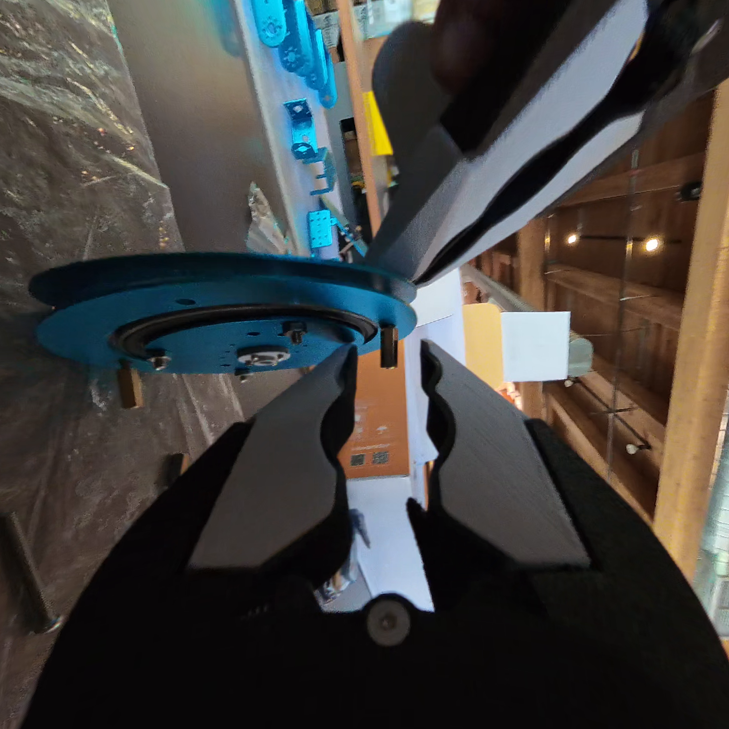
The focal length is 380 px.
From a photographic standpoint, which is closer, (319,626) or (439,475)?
(319,626)

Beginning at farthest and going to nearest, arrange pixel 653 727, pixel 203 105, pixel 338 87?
1. pixel 338 87
2. pixel 203 105
3. pixel 653 727

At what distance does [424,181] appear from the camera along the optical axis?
103mm

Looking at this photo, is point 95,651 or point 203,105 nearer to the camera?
point 95,651

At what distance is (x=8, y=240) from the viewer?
12.7 cm

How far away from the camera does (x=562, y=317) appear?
1.21 m

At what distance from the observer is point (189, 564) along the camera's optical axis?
0.208 ft

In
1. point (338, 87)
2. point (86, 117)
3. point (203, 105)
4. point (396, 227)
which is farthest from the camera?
point (338, 87)

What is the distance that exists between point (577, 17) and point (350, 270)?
6.7 cm

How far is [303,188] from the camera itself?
1.413 feet

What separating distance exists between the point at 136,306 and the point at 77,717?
8.0 centimetres

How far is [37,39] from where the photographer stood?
0.484 ft

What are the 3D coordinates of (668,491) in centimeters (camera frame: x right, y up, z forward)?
(263.7, -111.3, 297.2)

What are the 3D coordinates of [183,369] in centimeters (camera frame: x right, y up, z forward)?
(-7.1, -0.3, 15.8)

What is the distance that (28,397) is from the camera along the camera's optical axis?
12.4 centimetres

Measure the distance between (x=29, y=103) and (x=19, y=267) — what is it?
58mm

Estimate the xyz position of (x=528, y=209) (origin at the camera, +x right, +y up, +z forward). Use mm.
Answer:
(58, 52, 128)

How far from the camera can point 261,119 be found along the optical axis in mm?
346

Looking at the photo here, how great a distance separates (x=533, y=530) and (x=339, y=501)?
0.119ft

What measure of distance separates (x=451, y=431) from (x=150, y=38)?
254mm

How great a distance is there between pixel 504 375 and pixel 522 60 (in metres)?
1.42

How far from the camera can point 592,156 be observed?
11.7 cm

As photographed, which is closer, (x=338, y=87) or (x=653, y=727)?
(x=653, y=727)
